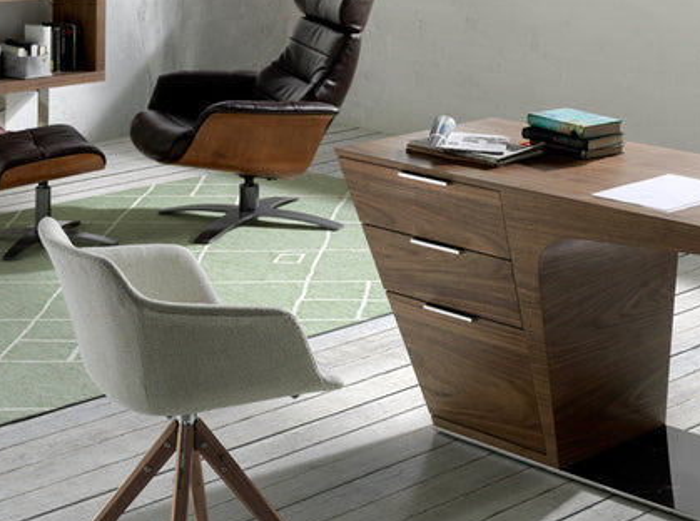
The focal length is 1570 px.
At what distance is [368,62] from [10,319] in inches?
136

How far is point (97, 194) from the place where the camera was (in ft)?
22.4

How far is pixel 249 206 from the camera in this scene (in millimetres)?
6295

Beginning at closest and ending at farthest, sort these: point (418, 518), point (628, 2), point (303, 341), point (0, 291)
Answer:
point (303, 341) < point (418, 518) < point (0, 291) < point (628, 2)

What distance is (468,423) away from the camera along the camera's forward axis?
4098mm

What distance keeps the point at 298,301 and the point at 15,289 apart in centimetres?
98

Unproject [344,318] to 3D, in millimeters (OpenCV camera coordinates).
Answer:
(-16, 189, 5169)

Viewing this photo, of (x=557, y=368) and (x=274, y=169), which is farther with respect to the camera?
(x=274, y=169)

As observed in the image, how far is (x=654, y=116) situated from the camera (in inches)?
273

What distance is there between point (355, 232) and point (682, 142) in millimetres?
1631

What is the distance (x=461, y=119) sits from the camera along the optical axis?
779 cm

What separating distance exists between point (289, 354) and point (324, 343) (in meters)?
1.80

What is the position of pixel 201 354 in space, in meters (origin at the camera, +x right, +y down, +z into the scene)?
(-0.29, 0.18, 3.06)

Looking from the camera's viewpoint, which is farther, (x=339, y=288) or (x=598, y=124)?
(x=339, y=288)

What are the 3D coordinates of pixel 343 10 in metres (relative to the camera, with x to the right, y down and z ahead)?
(-0.03, -0.99, 6.21)

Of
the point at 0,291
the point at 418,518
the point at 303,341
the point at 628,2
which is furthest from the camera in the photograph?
the point at 628,2

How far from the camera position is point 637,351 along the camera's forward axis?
13.2 ft

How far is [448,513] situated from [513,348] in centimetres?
44

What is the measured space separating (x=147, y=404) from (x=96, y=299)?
0.23 meters

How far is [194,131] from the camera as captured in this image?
19.4 ft

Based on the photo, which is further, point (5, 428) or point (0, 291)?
point (0, 291)

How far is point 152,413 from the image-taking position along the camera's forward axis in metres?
3.08

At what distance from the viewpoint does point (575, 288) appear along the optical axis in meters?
3.78
